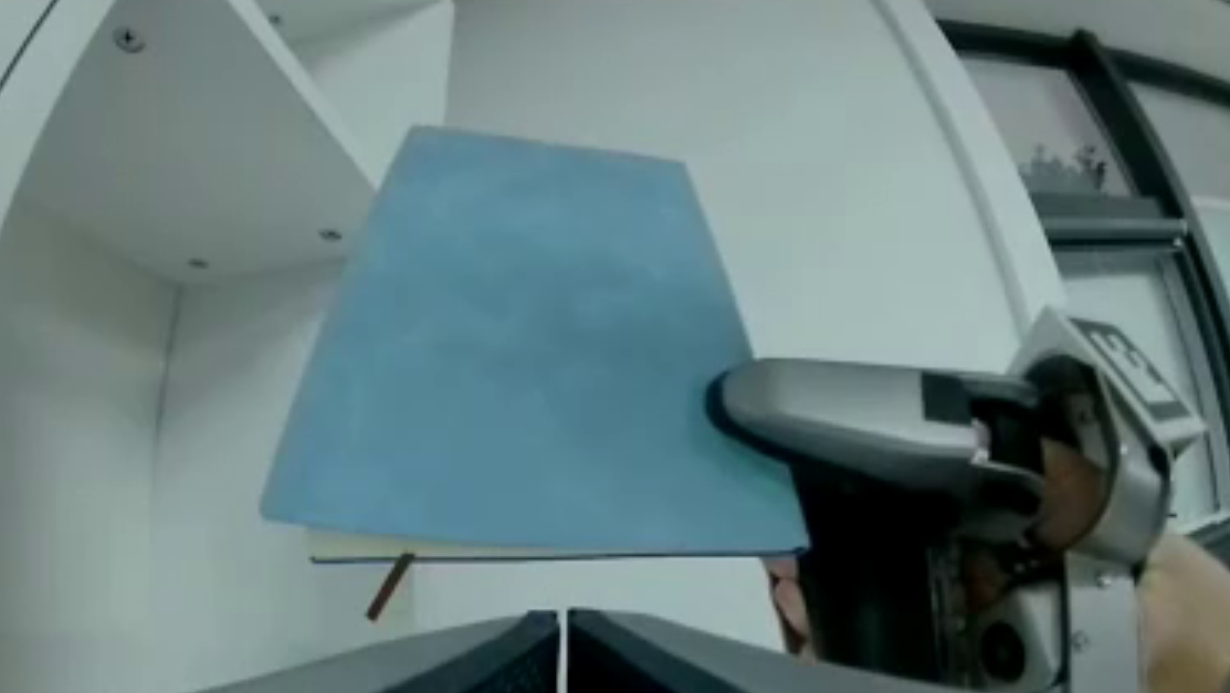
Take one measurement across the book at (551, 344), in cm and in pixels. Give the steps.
Actual span ≈ 14.8 cm
Edge pixels: (316, 344), (747, 344)
Span in pixels = 747 − 316 = 431 px
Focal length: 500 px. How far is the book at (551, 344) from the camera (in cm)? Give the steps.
Distance from the camera = focal length × actual span / span in pixels = 500 × 14.8 / 431 = 17.2 cm
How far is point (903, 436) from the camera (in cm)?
12.5
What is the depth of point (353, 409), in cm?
13.6
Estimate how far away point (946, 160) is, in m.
0.70
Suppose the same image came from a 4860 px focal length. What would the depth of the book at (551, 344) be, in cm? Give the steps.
Distance from the camera = focal length × actual span / span in pixels = 4860 × 14.8 / 431 = 166.9 cm
